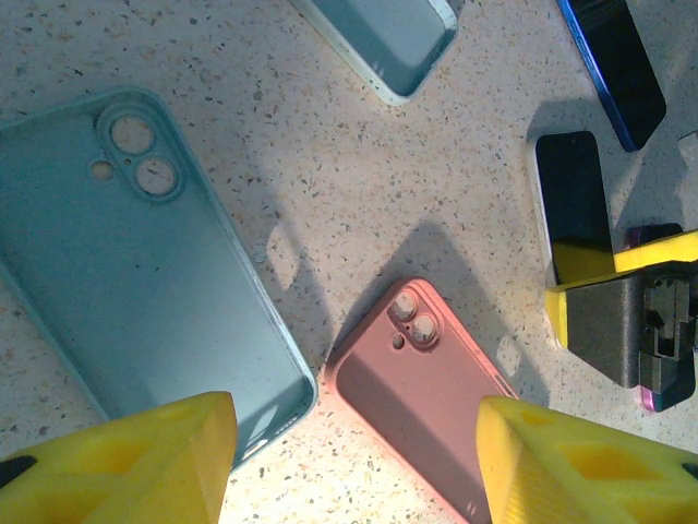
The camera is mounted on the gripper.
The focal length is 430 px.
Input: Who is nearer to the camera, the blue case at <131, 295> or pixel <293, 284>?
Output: The blue case at <131, 295>.
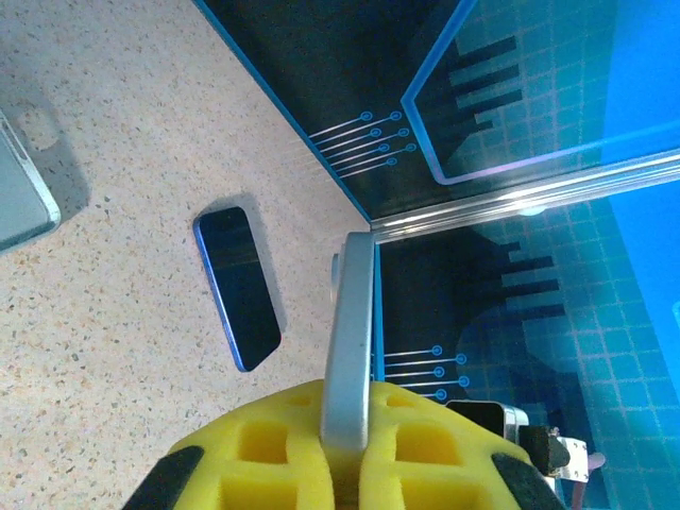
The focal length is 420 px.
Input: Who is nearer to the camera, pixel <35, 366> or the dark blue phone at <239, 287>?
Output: Pixel <35, 366>.
